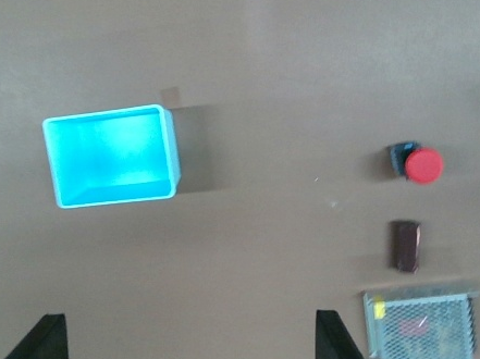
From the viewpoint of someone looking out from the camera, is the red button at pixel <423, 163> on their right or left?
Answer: Right
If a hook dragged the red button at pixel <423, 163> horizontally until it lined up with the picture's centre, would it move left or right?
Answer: Left
